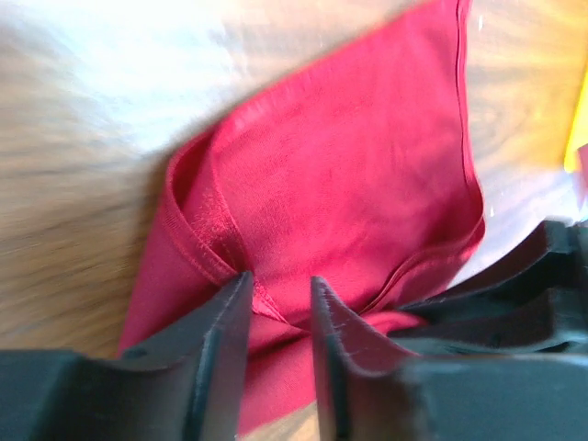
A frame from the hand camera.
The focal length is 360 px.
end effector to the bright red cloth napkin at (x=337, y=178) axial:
5.8 centimeters.
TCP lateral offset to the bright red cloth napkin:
2.8 centimeters to the right.
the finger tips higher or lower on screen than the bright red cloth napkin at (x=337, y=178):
Lower.
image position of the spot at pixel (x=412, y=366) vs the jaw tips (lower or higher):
Lower.
